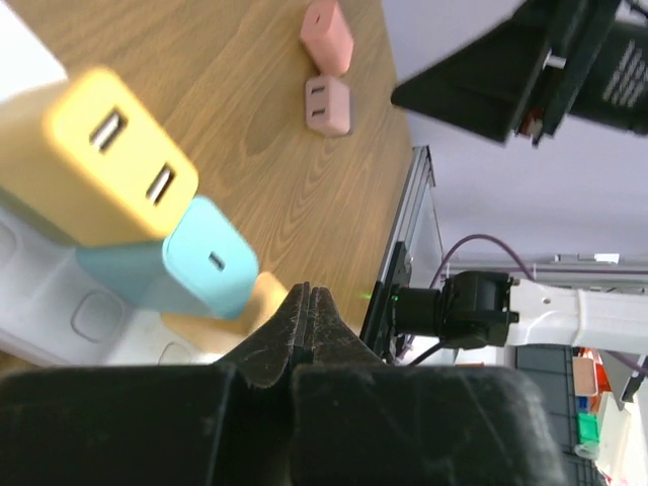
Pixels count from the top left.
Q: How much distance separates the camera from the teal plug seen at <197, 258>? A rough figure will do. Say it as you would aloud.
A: twelve centimetres
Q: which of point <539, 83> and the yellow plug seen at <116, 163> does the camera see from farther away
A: point <539, 83>
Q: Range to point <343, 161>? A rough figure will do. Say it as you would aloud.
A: forty centimetres
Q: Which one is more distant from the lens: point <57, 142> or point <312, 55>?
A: point <312, 55>
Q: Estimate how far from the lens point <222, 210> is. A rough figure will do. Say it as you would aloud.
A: twenty-four centimetres
